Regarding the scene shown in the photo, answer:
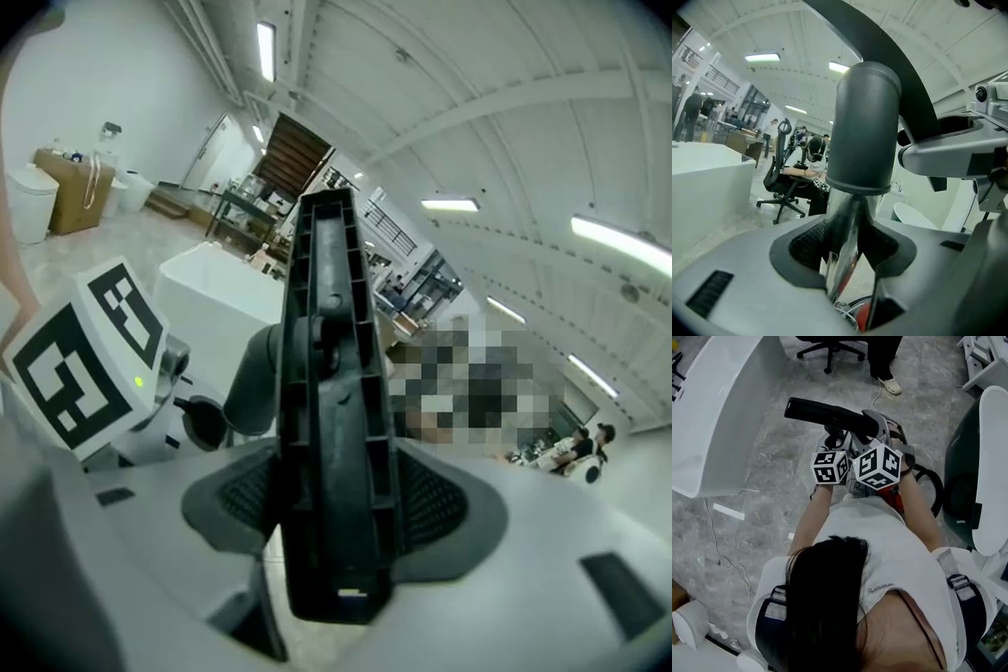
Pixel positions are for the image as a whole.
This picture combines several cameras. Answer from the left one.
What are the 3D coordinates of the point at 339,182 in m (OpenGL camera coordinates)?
(0.045, 3.706, -4.075)

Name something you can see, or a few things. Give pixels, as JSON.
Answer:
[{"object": "nozzle", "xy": [335, 396]}]

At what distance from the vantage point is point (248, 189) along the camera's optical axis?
3.701 metres

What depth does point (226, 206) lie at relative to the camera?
10.018 feet

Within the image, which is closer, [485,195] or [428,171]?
[485,195]

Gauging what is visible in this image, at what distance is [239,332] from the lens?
924 millimetres

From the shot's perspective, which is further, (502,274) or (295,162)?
(295,162)

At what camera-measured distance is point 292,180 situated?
4.030 metres

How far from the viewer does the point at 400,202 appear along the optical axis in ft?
12.951

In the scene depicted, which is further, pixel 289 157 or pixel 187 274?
pixel 289 157

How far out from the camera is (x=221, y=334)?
900 mm

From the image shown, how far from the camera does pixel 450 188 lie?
7.565 feet

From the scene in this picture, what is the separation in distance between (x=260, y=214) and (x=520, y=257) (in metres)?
4.404

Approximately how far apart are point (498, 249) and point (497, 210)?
40.84 inches

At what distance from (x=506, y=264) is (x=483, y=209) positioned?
4.480 ft

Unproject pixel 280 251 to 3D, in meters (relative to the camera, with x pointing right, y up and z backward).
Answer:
(-1.119, 1.686, -3.727)

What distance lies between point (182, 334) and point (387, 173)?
13.845ft

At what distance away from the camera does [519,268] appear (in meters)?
2.606
